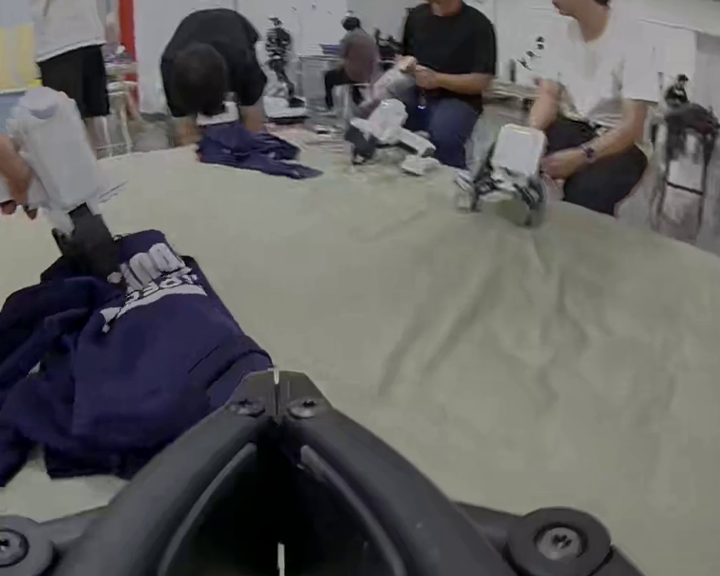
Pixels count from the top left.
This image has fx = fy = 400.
1. Find the distance between the point at (374,391) and the camera.
A: 0.21 m
B: 0.74 m
C: 1.39 m
D: 0.39 m
D
2. Work out how far the point at (327,114) is from the camera's viewpoint.
A: 4.59 m
B: 2.87 m
C: 7.33 m
A
3. For this image, is the point at (251,5) less than 3 m away from the camera?
A: Yes
B: No
B
4. From where the camera sits, does the point at (77,83) lie nearer than the point at (95,425)?
A: Yes
B: No
B
5. So how far away from us is the point at (139,40) in this picture?
A: 3.41 m
B: 1.89 m
A
6. What depth would a depth sensor at the camera report for the point at (381,292)?
A: 0.54 m
B: 0.36 m
A
7. What's the 3D distance the point at (95,425) to the point at (139,40)?
A: 2.72 m
B: 1.55 m
C: 4.79 m
C
